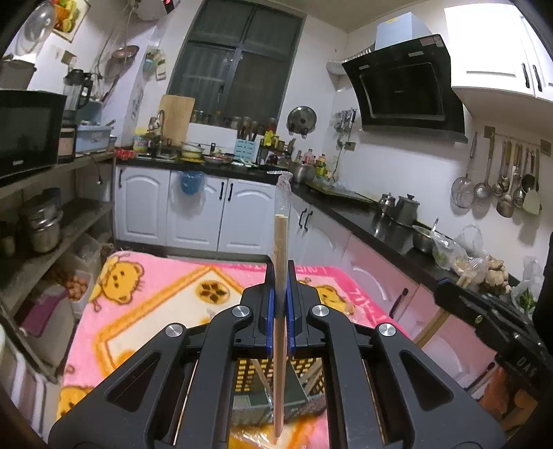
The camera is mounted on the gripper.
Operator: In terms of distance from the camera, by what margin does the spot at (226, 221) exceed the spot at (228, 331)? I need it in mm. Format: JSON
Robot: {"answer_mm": 1484}
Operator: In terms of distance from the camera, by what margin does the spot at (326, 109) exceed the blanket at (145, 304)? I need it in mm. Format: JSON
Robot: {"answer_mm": 1597}
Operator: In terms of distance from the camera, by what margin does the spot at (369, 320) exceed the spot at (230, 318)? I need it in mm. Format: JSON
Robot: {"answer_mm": 440}
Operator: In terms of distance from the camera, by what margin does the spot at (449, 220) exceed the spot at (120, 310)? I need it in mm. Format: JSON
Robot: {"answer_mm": 521}
